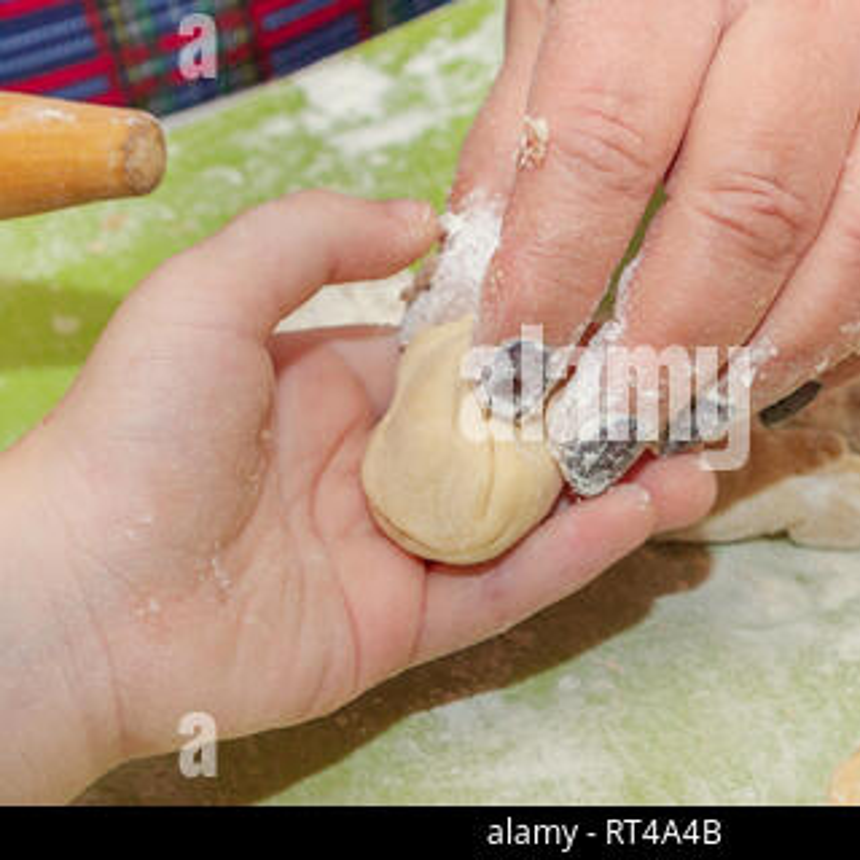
[INFO] estimated 3D distance, the raw dough piece located at (452, 460) to the point at (36, 374) (inches): 5
[INFO] closest to lens, the point at (603, 14) or the point at (36, 374): point at (603, 14)
[INFO] distance camera to the raw dough piece located at (452, 460) (inches): 15
[INFO] est. distance the point at (87, 444) to the point at (119, 270) (inches): 4
[INFO] nearest to cam (the point at (87, 444)|the point at (119, 270)): point at (87, 444)
